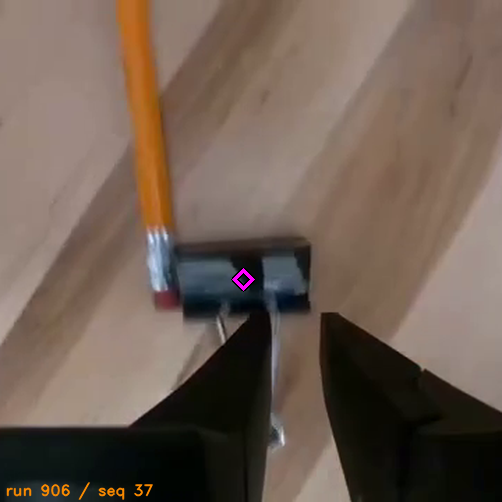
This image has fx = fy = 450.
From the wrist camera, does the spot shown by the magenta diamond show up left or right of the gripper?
Left.

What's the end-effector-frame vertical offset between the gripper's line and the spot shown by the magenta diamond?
Up: 1.1 centimetres.

